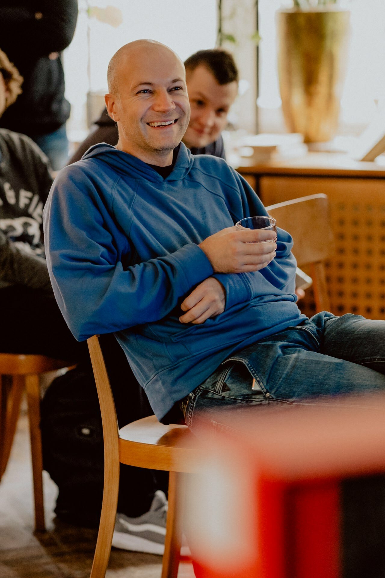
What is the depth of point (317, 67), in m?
4.520
